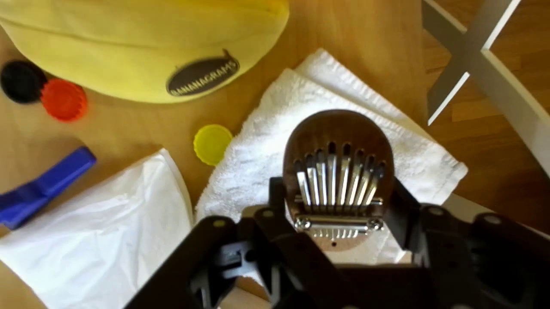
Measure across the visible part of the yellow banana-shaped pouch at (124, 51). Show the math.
True size ≈ 16.1 cm
Edges: (19, 51), (268, 51)
Size in the image = 268 − 19 = 249 px
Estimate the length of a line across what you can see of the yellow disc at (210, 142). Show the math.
True size ≈ 3.2 cm
Edges: (201, 161), (219, 125)
Size in the image = √((219 − 201)² + (161 − 125)²) = 40 px
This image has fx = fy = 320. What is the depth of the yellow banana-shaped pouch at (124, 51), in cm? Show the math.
Depth = focal length × true size ÷ size in the image = 320 × 16.1 ÷ 249 = 20.7 cm
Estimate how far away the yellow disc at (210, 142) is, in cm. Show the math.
Depth = focal length × true size ÷ size in the image = 320 × 3.2 ÷ 40 = 25.6 cm
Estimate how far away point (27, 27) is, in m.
0.198
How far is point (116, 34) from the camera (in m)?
0.189
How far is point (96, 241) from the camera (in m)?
0.259
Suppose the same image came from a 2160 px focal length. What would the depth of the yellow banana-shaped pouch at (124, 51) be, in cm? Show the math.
Depth = focal length × true size ÷ size in the image = 2160 × 16.1 ÷ 249 = 139.7 cm
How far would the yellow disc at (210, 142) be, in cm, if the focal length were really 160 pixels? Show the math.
Depth = focal length × true size ÷ size in the image = 160 × 3.2 ÷ 40 = 12.8 cm
